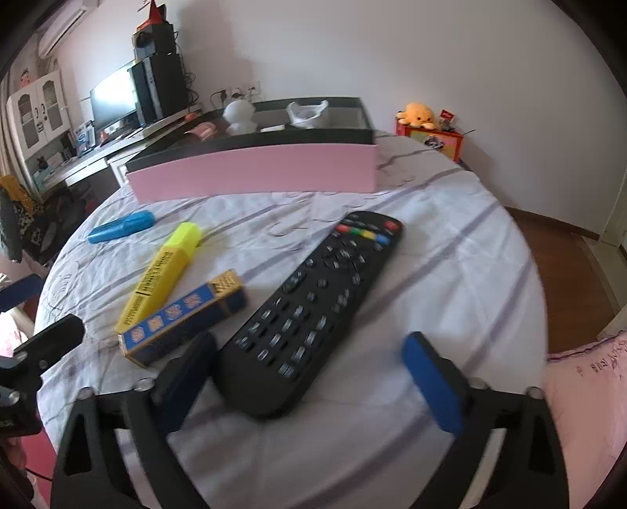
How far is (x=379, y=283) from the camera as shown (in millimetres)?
133

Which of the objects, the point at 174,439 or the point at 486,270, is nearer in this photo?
the point at 174,439

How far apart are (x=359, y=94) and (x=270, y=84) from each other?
1.540 feet

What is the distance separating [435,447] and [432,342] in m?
0.052

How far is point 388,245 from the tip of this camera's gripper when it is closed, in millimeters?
70

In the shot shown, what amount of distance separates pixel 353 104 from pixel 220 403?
42.3 cm

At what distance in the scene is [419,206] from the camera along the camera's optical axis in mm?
184

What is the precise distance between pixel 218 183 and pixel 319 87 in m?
1.160

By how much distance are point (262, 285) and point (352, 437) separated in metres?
0.096

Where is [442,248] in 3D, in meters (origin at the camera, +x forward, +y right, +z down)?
(0.148, 0.092, -0.014)

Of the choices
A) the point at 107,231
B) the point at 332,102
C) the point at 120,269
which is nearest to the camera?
the point at 120,269

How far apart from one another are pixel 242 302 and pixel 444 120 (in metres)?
1.394

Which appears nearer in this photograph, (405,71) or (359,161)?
(359,161)

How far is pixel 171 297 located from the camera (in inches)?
5.50

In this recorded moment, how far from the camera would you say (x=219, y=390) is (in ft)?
0.297

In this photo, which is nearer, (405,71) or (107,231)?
(107,231)

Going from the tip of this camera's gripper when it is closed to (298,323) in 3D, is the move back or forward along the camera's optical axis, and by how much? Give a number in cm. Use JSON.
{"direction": "back", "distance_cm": 2.3}

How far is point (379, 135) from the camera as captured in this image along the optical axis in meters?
0.320

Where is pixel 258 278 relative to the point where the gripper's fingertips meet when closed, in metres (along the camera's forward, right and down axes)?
(0.016, -0.032, -0.030)

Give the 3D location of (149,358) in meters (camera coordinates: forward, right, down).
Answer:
(0.104, -0.087, 0.049)

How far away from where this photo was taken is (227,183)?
0.217 metres

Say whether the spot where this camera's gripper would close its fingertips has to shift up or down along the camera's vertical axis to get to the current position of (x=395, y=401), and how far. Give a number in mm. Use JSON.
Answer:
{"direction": "down", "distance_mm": 21}

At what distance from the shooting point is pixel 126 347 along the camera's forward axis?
0.095 meters

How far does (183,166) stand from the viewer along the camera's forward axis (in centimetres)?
20.6

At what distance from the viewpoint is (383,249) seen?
136 millimetres

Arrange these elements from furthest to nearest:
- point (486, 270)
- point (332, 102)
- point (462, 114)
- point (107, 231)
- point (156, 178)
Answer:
point (462, 114), point (332, 102), point (156, 178), point (107, 231), point (486, 270)

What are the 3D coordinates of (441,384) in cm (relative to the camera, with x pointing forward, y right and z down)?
(6.8, 4.6, 4.1)
